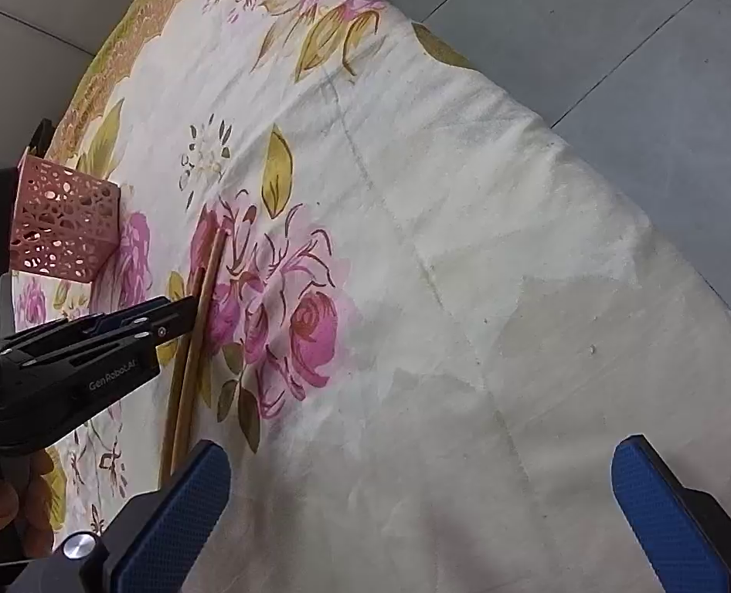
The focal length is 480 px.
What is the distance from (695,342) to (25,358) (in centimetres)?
23.7

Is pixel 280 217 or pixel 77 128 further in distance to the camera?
pixel 77 128

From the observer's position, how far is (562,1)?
19.81 inches

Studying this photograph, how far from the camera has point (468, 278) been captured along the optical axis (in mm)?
162

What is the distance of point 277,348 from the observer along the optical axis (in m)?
0.217

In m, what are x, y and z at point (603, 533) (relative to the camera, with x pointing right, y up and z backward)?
(0.069, -0.071, -0.117)

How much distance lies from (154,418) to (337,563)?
0.540 ft

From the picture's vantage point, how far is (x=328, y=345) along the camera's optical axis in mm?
197

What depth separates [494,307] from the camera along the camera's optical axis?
153 millimetres

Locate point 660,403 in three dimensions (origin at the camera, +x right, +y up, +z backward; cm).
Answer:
(8.4, -3.1, -11.6)

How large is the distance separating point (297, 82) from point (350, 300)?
139 millimetres

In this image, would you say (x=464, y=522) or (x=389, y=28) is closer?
(x=464, y=522)

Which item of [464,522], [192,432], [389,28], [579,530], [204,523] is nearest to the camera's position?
[204,523]

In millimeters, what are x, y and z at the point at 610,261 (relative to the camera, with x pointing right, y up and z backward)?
(75, 11, -133)

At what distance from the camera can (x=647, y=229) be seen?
0.134 meters

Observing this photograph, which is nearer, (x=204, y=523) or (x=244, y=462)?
(x=204, y=523)

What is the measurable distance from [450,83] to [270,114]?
0.117m

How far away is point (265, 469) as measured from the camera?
0.209 meters

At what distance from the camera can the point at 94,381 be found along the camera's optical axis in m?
0.157

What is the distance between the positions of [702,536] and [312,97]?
244mm

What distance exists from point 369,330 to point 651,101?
446 millimetres

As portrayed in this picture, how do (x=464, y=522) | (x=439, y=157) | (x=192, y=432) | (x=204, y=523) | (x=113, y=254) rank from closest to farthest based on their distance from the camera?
(x=204, y=523) < (x=464, y=522) < (x=439, y=157) < (x=192, y=432) < (x=113, y=254)

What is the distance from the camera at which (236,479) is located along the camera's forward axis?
22.1 cm
